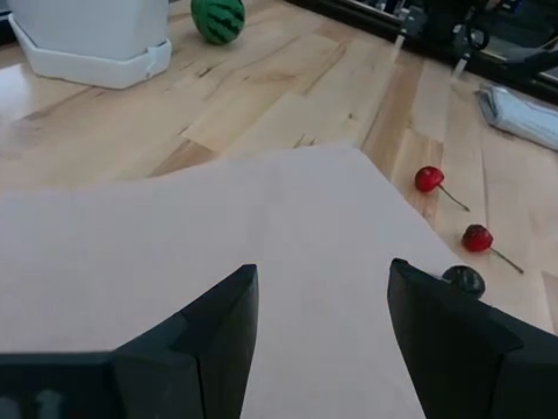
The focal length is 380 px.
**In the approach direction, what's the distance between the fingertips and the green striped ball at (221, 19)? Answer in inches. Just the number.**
14.5

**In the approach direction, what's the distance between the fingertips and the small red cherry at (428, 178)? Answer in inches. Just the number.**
8.5

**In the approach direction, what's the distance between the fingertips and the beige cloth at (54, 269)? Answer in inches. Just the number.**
2.9

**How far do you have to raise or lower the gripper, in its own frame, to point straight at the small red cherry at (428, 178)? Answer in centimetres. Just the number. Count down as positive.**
2.7

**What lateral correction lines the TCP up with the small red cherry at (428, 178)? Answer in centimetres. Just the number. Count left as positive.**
-11.1

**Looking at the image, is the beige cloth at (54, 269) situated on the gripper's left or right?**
left

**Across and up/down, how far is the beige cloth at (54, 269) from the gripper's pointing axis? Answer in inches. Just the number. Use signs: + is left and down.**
(5.1, 1.5)

